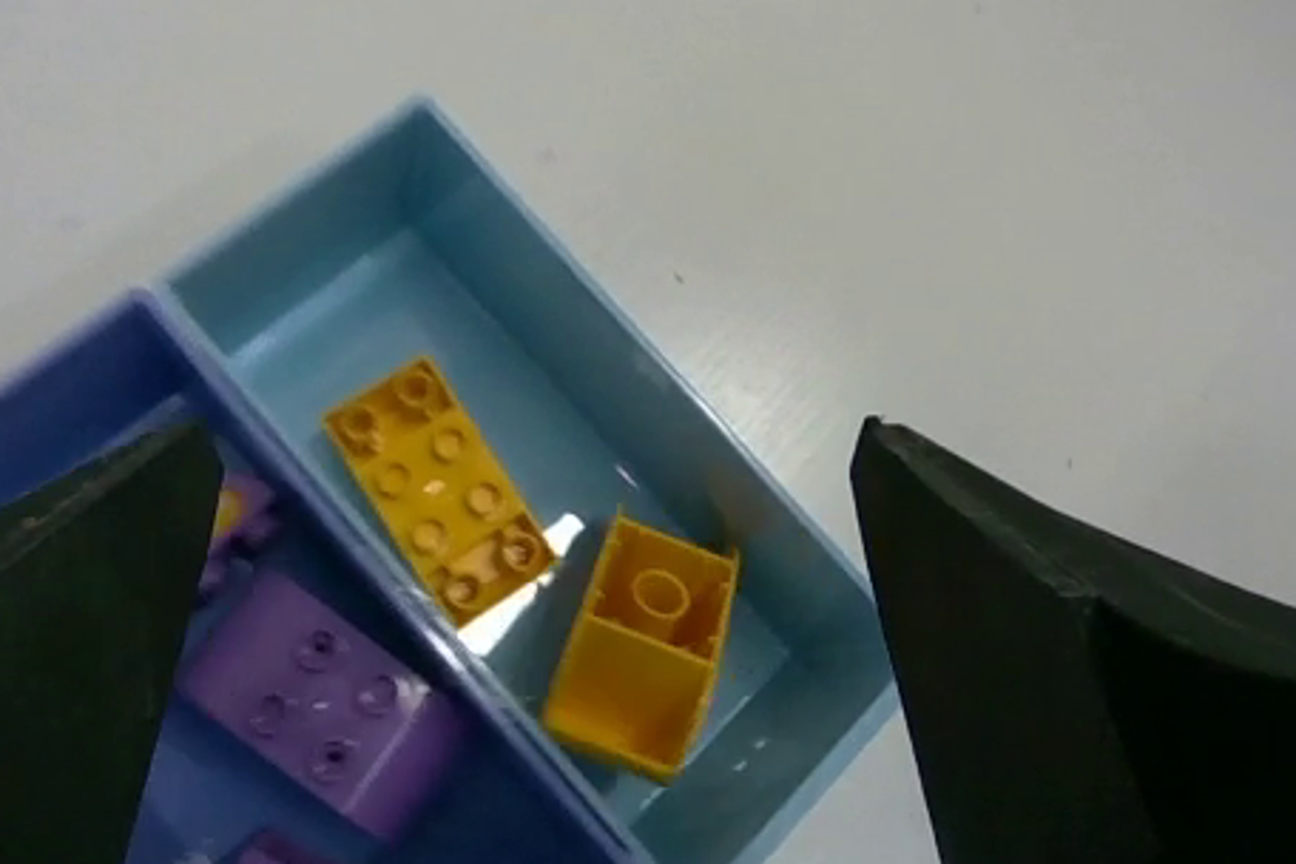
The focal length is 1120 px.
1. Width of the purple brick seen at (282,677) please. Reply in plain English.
The real-world width of the purple brick seen at (282,677) is close to 3.1 cm.
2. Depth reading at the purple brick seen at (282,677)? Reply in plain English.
The purple brick seen at (282,677) has a depth from the camera of 24.1 cm.
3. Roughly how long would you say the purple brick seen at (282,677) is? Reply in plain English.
The estimated length of the purple brick seen at (282,677) is 5.9 cm.
